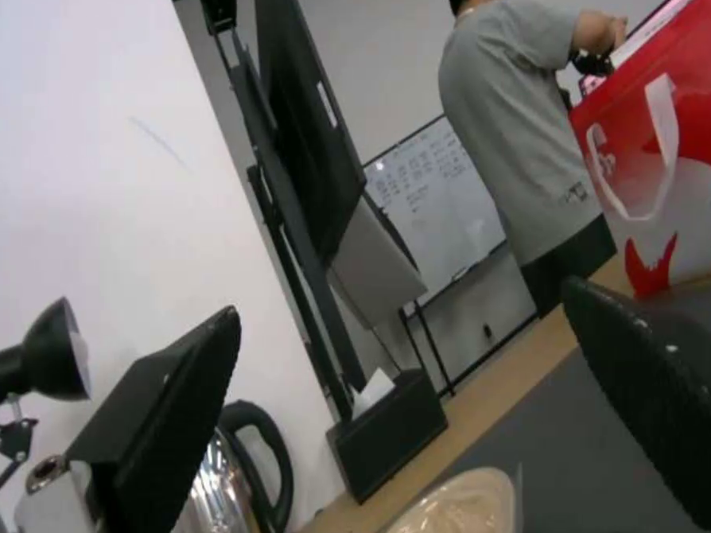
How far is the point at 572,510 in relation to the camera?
1.140ft

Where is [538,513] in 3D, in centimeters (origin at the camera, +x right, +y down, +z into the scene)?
(18.0, 18.2, 37.2)

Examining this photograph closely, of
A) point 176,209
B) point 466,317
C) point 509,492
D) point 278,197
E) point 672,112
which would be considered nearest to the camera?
point 509,492

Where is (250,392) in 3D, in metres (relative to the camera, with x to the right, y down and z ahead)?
(-0.209, 0.189, 0.775)

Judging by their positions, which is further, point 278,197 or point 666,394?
point 278,197

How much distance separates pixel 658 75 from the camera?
1.620 ft

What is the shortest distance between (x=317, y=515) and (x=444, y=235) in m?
2.320

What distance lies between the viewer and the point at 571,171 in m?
1.206

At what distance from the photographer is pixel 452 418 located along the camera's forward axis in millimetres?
746

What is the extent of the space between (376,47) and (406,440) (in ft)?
9.566

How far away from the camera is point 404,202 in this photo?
2.864 m

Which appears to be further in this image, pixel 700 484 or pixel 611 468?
pixel 611 468

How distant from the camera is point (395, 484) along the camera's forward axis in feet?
2.132

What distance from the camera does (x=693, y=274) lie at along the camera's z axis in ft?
1.899

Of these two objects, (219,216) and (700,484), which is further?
(219,216)

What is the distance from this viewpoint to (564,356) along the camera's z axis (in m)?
0.655

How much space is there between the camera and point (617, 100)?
538 mm

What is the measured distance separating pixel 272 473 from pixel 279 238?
0.791m

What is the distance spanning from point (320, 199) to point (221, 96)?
2.403 meters

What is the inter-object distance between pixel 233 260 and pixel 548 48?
1.036 meters

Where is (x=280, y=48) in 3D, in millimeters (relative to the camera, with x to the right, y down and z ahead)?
(-175, -382, 909)

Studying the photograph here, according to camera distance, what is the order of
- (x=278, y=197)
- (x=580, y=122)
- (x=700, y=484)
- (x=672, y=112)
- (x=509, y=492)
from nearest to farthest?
(x=700, y=484) < (x=509, y=492) < (x=672, y=112) < (x=580, y=122) < (x=278, y=197)

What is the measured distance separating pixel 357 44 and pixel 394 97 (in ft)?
1.456
